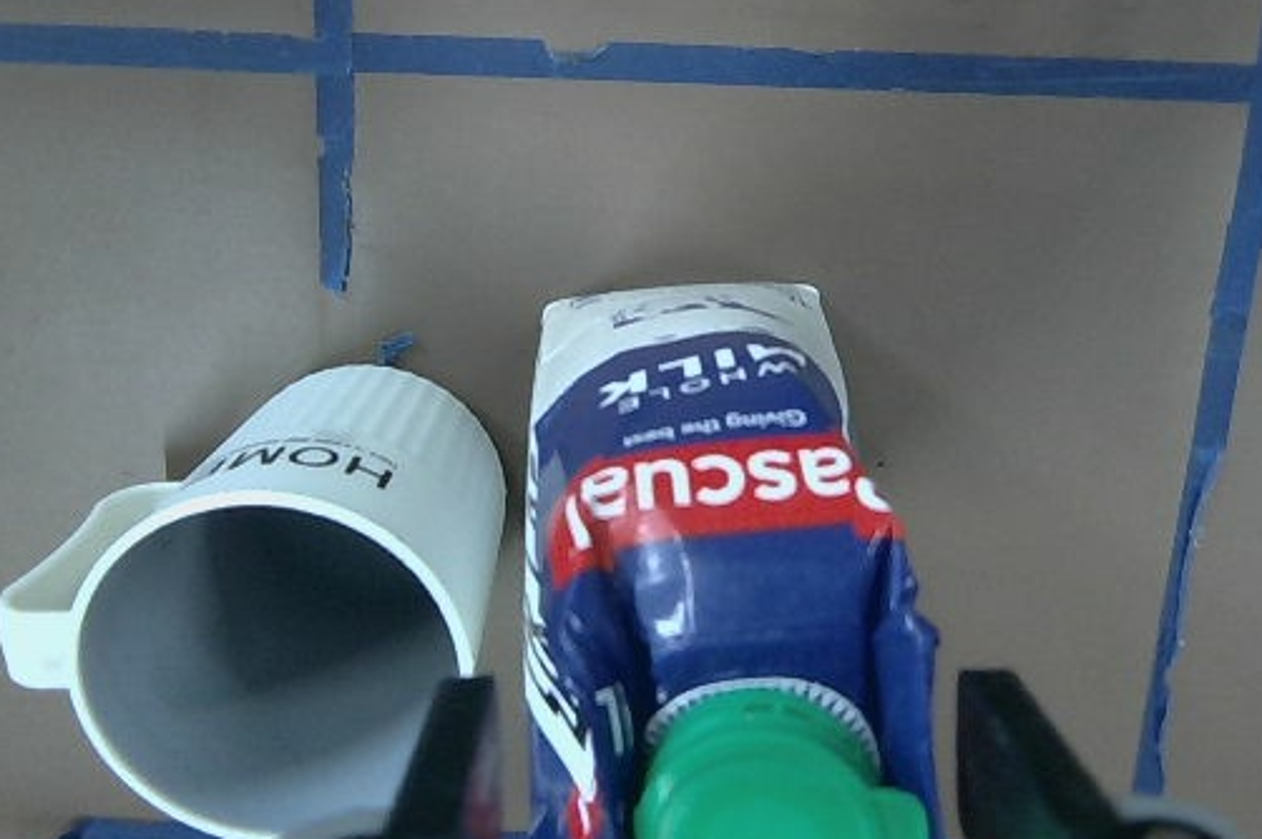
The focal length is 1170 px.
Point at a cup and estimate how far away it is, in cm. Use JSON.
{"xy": [305, 586], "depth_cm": 33.2}
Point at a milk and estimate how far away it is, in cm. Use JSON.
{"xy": [700, 433], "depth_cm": 16.9}
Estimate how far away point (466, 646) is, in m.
0.243
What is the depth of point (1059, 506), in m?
0.333
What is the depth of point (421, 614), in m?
0.320
